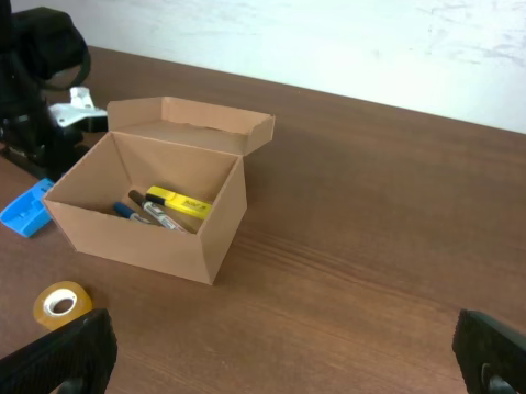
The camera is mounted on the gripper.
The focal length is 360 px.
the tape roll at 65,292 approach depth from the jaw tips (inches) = 10
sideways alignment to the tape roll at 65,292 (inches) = left: 10
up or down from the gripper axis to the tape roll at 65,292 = down
